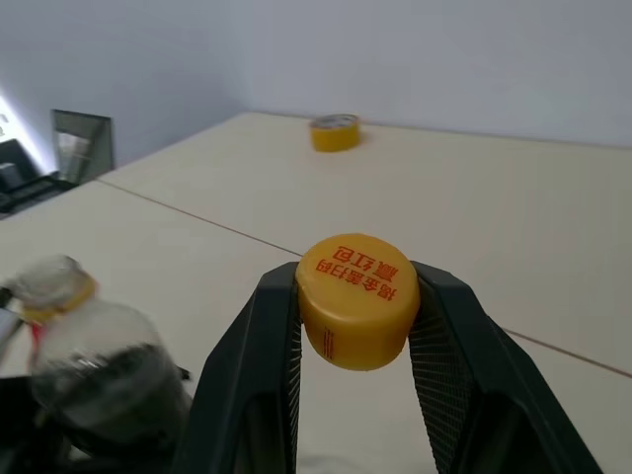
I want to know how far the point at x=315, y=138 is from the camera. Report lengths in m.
0.633
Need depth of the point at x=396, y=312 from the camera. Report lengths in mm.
77
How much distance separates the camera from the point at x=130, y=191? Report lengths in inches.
24.5
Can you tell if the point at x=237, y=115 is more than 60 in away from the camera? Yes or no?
No.
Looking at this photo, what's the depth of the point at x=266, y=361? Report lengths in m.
0.061
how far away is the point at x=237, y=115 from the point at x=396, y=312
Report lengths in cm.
87.0
